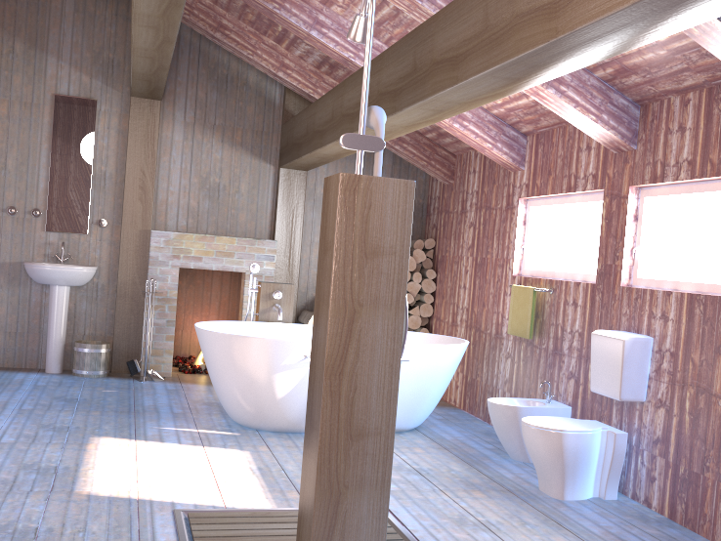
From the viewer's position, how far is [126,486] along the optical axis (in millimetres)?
4272

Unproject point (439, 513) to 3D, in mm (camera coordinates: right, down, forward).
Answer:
(383, 1181, 4178)

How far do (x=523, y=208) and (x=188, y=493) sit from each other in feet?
11.2

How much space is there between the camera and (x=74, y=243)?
7.80 meters

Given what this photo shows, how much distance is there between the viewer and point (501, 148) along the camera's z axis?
20.9 ft

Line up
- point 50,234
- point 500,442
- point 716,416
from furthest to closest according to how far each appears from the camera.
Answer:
point 50,234 > point 500,442 > point 716,416

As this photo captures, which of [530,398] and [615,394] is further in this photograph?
[530,398]

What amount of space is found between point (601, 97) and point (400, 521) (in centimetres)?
260

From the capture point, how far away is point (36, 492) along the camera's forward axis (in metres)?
4.08

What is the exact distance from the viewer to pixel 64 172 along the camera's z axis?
7738mm

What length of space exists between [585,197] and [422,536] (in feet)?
8.92

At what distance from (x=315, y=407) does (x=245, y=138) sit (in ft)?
18.3

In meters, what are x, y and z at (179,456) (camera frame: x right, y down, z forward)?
(-1.03, 1.06, 4.95)

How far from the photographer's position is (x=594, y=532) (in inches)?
159

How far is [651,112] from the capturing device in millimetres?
4814

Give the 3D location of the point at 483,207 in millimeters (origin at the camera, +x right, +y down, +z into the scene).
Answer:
(1019, -523, 7167)

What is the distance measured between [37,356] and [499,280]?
4119mm

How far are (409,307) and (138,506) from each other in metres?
4.57

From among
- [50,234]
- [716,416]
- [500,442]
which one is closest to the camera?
[716,416]

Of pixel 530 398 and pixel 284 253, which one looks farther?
pixel 284 253

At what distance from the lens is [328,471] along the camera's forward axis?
2.82 m

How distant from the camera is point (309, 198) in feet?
27.3

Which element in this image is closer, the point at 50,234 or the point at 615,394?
the point at 615,394
